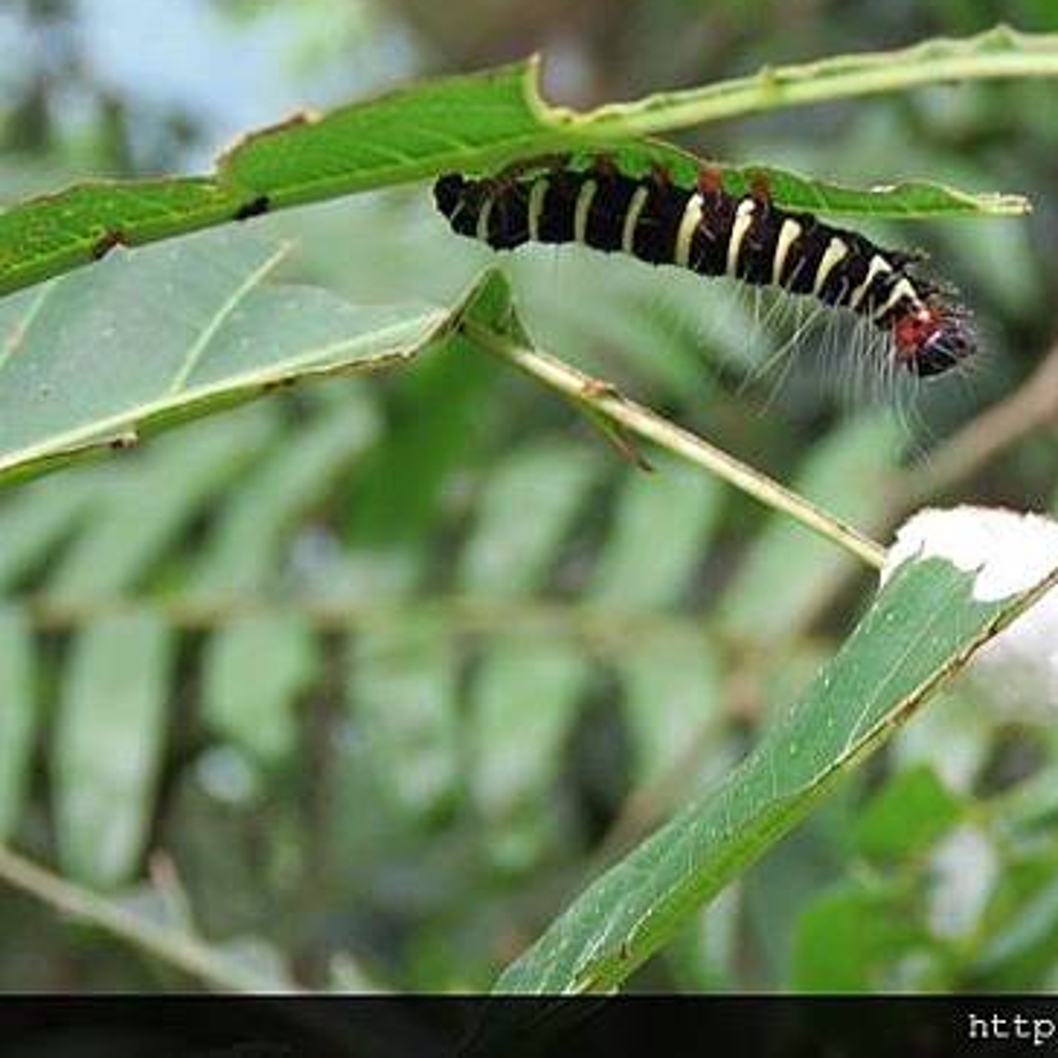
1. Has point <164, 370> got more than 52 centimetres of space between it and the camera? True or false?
false
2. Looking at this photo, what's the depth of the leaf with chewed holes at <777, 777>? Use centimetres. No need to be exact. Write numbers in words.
twenty-four centimetres
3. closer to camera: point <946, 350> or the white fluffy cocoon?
the white fluffy cocoon
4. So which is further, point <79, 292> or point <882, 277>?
point <882, 277>
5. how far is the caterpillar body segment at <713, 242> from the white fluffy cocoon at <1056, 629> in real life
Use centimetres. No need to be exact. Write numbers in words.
five centimetres
